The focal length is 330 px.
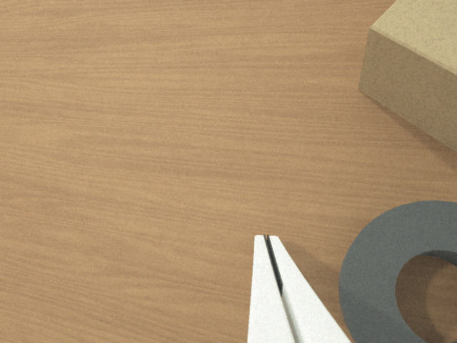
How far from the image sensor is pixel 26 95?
0.735ft

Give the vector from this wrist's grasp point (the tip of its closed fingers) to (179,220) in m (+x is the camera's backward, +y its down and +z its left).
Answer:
(-0.022, -0.005, 0.041)

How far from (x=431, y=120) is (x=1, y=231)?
23.0 centimetres

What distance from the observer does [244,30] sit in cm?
19.5

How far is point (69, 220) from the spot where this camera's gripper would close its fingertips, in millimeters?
111

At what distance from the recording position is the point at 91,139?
197mm

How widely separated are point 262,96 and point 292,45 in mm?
34

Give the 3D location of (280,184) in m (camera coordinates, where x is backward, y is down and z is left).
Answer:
(-0.158, 0.006, -0.025)

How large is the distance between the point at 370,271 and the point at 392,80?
0.258 ft

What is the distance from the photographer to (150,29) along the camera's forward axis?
215mm

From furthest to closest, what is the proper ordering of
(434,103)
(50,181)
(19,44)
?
(19,44), (50,181), (434,103)

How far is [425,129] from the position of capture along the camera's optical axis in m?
0.15

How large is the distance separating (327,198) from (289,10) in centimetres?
11.4

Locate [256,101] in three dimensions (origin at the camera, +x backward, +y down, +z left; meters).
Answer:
(-0.177, -0.038, -0.015)

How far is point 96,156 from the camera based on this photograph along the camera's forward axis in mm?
192

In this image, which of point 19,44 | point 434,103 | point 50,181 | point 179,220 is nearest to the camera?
point 434,103

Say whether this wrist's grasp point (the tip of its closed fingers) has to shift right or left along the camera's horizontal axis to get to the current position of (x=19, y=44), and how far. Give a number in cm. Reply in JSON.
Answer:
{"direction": "left", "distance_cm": 17.2}

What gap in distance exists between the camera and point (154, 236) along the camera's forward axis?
0.544 feet

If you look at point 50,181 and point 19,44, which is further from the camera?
point 19,44

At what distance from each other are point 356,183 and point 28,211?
0.18 metres

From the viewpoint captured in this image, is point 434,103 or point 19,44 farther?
point 19,44

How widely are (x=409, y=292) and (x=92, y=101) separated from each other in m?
0.20

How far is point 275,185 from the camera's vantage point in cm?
15.9

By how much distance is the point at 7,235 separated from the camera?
0.620ft

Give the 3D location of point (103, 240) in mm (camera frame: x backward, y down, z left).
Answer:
(-172, 36, 65)

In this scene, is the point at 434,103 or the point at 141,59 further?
the point at 141,59
